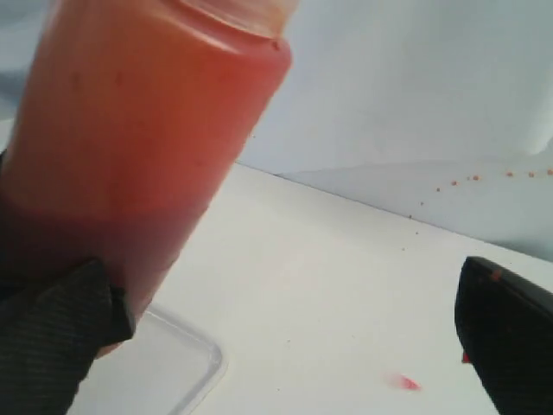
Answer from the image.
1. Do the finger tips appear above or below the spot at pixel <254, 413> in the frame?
above
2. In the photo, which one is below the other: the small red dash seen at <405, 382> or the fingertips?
the small red dash seen at <405, 382>
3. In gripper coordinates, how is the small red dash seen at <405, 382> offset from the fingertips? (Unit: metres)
right 0.123, then down 0.237, then forward 0.213
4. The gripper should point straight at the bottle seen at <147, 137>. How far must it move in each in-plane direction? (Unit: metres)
left 0.035, then up 0.047
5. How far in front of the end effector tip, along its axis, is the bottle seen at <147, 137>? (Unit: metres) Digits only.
0.009
